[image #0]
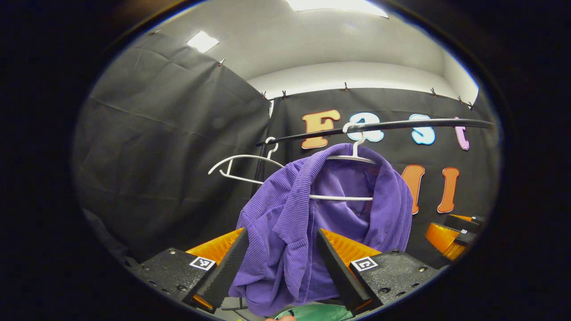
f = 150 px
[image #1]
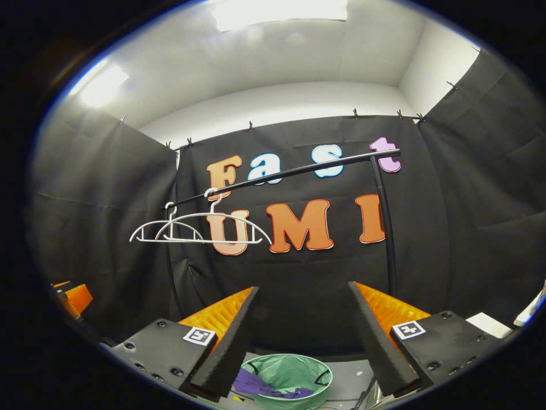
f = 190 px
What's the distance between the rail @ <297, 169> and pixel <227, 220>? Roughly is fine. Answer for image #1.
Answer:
approx 872 mm
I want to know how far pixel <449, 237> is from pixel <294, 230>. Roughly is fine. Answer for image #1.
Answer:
Somewhere around 1011 mm.
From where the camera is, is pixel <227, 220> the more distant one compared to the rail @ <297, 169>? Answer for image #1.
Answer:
Yes.
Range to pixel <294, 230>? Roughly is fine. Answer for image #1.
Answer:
It's roughly 1046 mm from the lens.
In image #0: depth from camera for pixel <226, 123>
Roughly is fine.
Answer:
Approximately 820 mm.
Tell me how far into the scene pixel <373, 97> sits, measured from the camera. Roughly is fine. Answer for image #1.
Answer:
Looks like 1650 mm.
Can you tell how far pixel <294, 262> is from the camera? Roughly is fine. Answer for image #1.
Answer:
About 1019 mm.
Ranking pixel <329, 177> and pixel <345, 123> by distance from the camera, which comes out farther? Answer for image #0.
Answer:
Pixel <345, 123>, I'd say.
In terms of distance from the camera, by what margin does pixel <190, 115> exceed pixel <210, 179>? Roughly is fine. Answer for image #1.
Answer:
By about 955 mm.
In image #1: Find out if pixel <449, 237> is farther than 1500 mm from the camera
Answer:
No.
